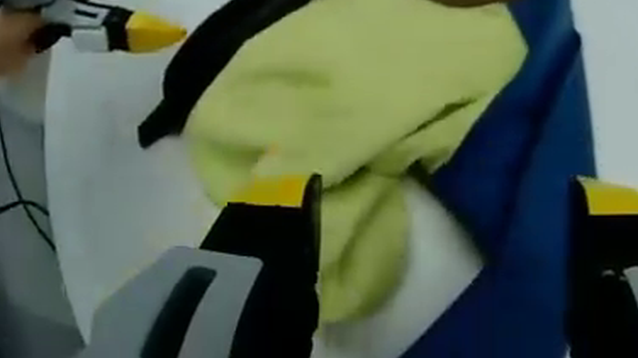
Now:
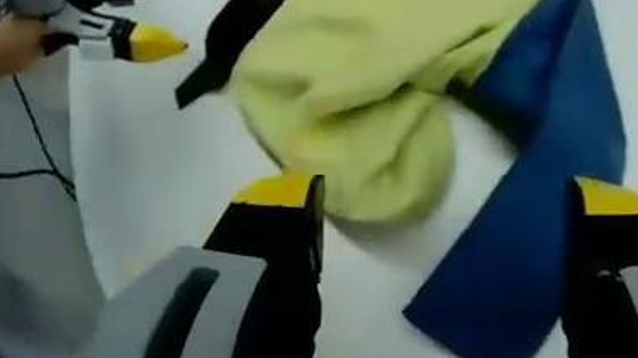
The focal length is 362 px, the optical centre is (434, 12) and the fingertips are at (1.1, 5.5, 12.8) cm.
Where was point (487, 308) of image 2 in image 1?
out of view
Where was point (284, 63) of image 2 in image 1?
[240, 121]
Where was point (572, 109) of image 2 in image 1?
[548, 203]
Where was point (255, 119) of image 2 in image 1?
[210, 184]
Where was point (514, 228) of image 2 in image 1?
[474, 340]
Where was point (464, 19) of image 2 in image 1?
[437, 80]
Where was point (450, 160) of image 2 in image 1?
[407, 255]
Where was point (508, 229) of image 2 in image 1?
[467, 341]
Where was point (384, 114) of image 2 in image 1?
[335, 203]
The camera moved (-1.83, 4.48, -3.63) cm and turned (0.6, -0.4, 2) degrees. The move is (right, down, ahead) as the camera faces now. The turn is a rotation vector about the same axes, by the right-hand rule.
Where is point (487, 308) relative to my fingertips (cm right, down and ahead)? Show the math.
Same point in image 1: out of view, so can't triangulate
Depth ≈ 12.0 cm
Right of the camera ≈ 2.3 cm
Down from the camera ≈ 13.2 cm
From the fingertips = (right, down, depth) - fingertips = (2.3, 13.2, 12.0) - (1.1, 5.5, 12.8) = (1.2, 7.7, -0.8) cm
Is that point where the fingertips would close? no
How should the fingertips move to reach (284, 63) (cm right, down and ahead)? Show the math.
Same point in image 1: (240, 121)
Lens distortion: too large to triangulate
Depth ≈ 25.2 cm
Right of the camera ≈ -11.2 cm
Down from the camera ≈ 3.8 cm
From the fingertips = (right, down, depth) - fingertips = (-11.2, 3.8, 25.2) - (1.1, 5.5, 12.8) = (-12.3, -1.7, 12.4) cm
Is that point where the fingertips would close? no
